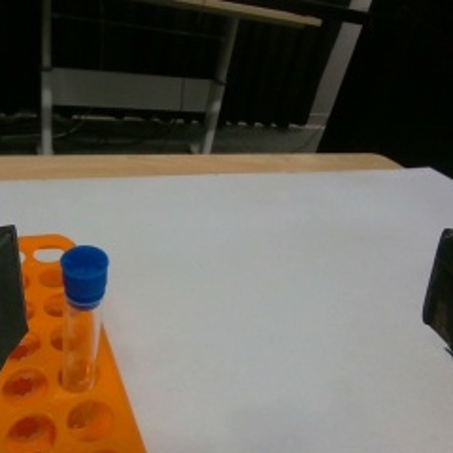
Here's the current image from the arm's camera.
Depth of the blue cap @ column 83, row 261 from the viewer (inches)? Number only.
5.7

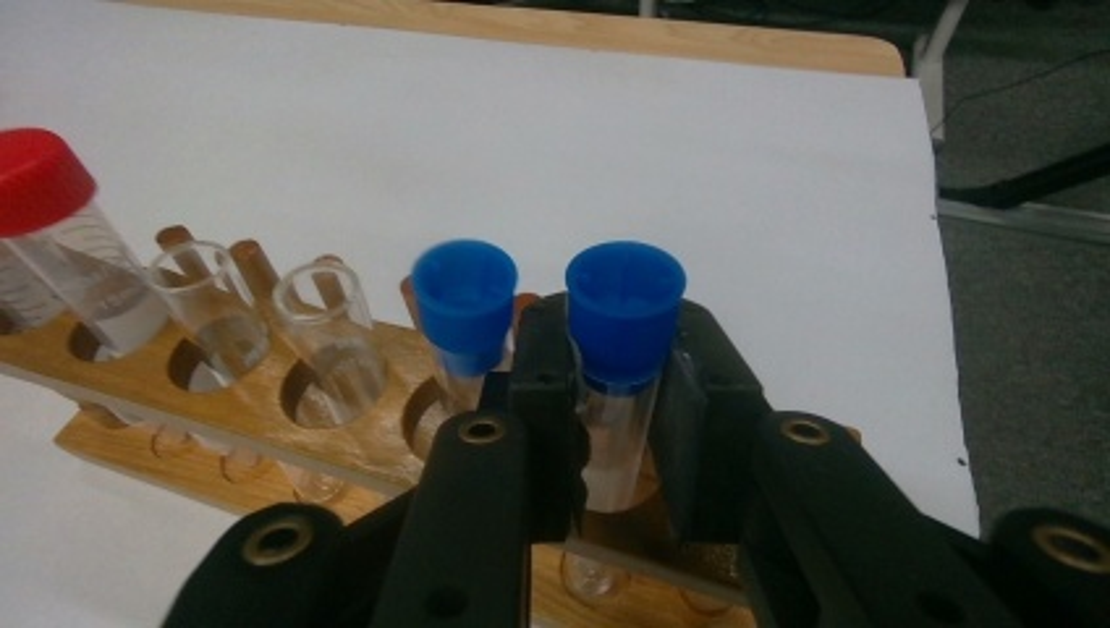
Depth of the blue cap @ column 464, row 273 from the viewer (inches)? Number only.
3.0

